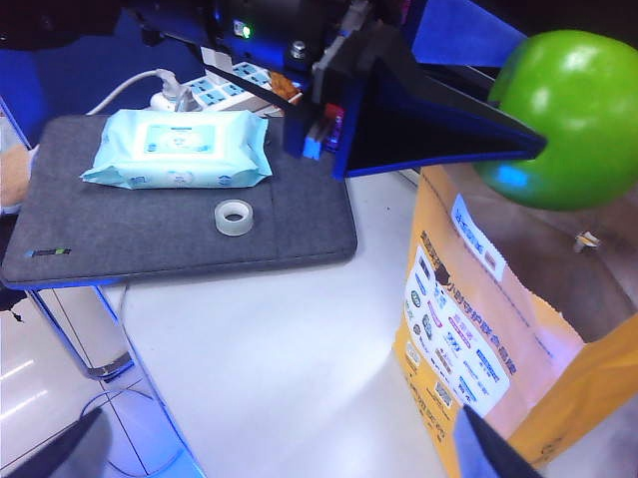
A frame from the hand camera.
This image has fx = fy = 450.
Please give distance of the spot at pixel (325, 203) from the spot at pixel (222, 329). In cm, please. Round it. 21 cm
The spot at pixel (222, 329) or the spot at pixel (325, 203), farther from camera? the spot at pixel (325, 203)
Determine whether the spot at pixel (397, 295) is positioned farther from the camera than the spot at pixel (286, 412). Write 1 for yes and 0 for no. 1
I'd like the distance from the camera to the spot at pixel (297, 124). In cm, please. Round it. 17 cm
